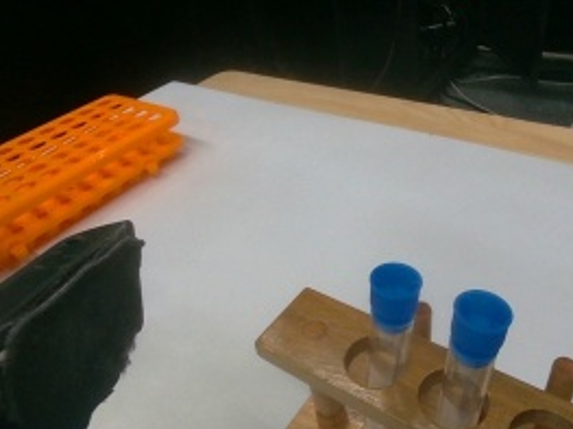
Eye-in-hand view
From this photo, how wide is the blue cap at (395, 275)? 0.014 meters.
